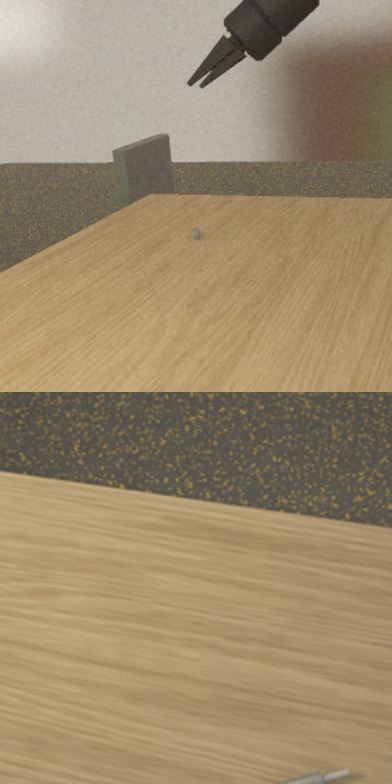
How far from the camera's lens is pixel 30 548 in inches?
17.52

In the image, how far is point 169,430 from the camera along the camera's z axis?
60.56 inches

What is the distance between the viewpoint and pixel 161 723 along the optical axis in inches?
14.52

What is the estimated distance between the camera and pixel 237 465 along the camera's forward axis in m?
1.45

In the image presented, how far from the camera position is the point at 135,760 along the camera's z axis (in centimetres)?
36.1

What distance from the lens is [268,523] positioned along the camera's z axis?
42.0cm

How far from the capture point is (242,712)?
363 millimetres

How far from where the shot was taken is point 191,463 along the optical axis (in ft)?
4.85
